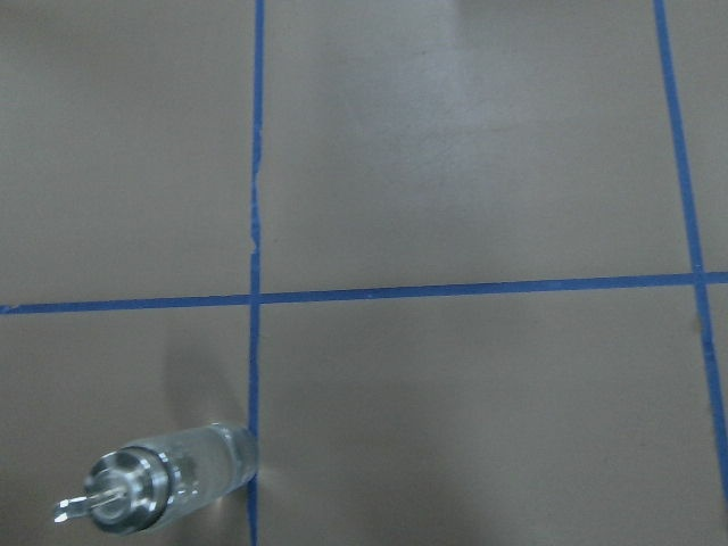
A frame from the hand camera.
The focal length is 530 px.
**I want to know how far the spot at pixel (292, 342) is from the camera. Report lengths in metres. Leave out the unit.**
0.50

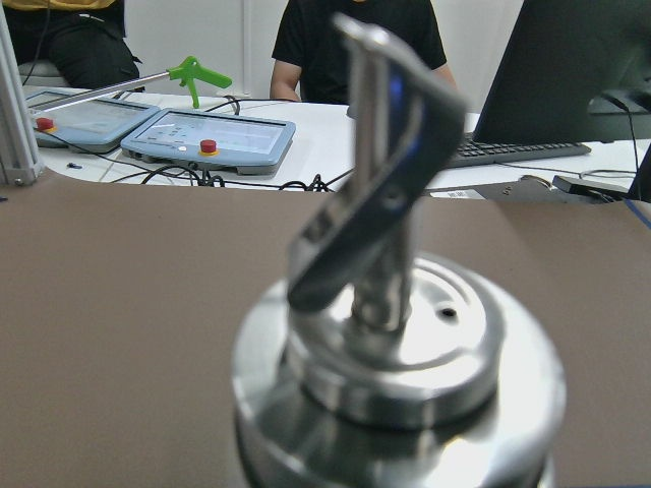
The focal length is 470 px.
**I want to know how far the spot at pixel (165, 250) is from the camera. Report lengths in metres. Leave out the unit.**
0.49

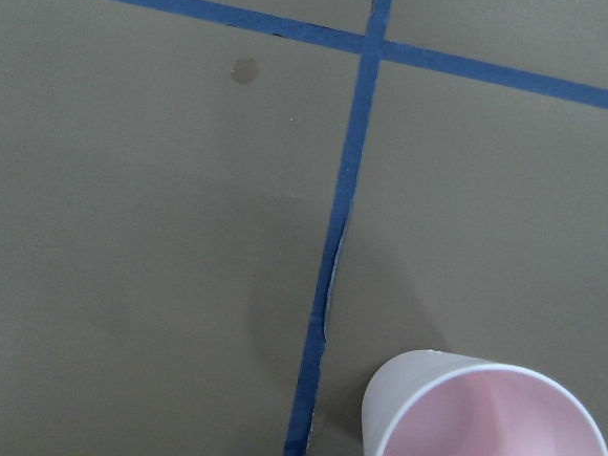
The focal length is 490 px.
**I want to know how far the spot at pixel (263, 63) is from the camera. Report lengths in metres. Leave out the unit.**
0.23

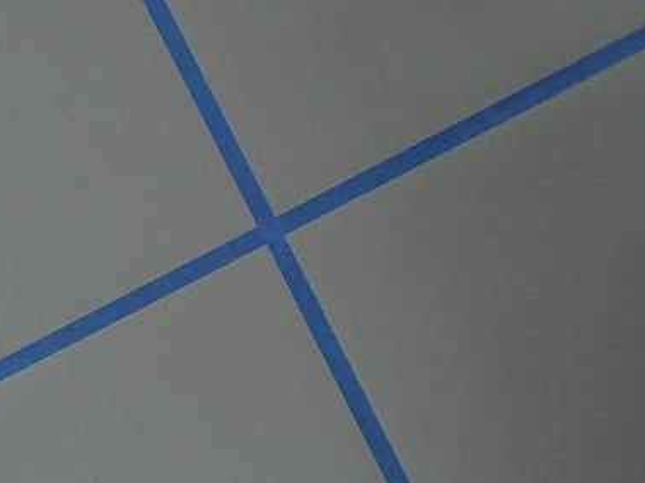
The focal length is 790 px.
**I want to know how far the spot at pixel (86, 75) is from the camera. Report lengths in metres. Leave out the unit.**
0.39

